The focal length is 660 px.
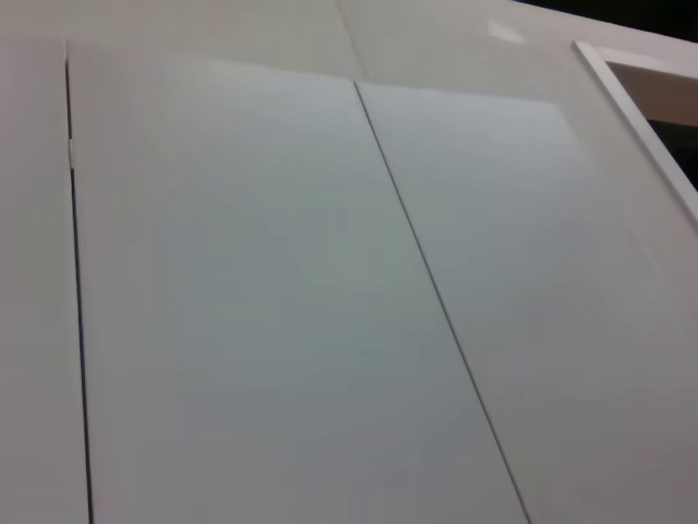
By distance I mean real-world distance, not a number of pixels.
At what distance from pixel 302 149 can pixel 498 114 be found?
38.6cm

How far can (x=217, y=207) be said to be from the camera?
69.9 centimetres

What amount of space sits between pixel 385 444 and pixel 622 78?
1.185 metres

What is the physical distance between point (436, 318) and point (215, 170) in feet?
0.962

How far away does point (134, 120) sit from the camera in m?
0.733

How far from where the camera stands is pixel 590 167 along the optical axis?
3.437ft

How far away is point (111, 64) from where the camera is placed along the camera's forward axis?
0.776 meters

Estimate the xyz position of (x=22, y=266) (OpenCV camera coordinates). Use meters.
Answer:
(-0.288, 0.003, 0.575)

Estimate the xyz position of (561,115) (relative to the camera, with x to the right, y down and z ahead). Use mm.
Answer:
(345, -250, 1121)

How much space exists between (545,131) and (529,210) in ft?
0.713

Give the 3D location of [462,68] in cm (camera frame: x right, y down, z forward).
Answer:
(17.6, -32.3, 109.9)

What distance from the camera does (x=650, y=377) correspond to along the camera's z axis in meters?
0.791

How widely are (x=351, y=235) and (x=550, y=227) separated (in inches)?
12.31

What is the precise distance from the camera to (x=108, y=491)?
1.608ft

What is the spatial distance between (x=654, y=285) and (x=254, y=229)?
22.16 inches

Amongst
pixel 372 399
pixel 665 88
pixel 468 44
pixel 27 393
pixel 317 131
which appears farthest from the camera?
pixel 665 88

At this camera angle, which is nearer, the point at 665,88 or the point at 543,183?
the point at 543,183

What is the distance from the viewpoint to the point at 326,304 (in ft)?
2.209

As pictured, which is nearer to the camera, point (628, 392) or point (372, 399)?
point (372, 399)

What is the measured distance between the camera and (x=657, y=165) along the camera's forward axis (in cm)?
114.2

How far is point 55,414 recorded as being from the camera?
0.511m

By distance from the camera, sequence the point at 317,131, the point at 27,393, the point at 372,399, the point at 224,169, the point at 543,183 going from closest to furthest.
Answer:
the point at 27,393 < the point at 372,399 < the point at 224,169 < the point at 317,131 < the point at 543,183

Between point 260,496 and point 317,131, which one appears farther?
point 317,131
